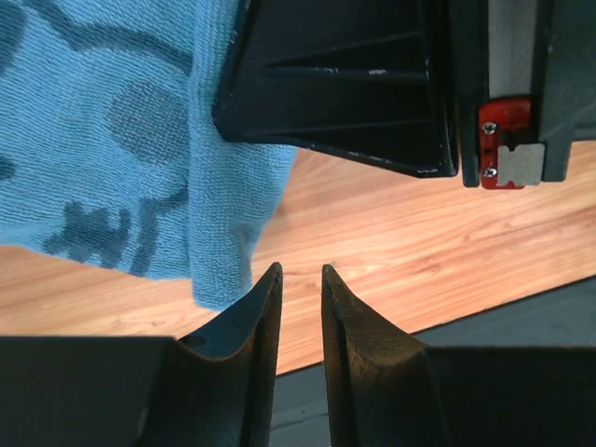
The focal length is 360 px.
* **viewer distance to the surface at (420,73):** 2.7 in.
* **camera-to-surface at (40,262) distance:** 6.3 in.
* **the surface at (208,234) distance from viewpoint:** 5.4 in.
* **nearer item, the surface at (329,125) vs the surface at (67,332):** The surface at (329,125).
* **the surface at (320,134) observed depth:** 4.0 in.
